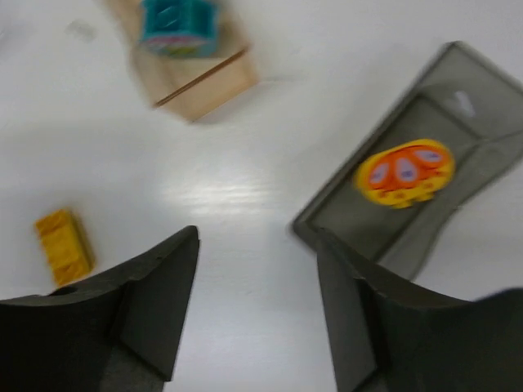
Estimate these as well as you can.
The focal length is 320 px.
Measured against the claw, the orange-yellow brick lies left.
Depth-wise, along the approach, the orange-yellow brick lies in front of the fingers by 0.049 m.
